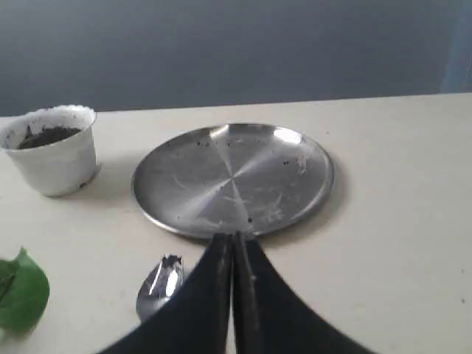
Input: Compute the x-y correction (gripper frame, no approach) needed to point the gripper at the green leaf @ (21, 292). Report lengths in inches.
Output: 7.7 inches left and 6.3 inches down
